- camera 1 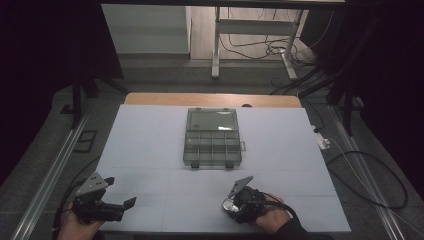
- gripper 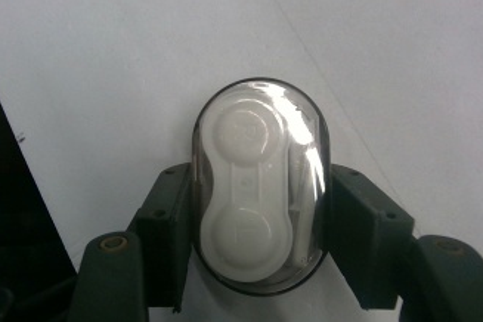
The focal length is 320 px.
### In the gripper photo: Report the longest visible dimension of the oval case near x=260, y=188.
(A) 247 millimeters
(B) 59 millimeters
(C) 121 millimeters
B

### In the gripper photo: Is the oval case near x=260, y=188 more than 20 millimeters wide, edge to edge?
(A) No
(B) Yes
B

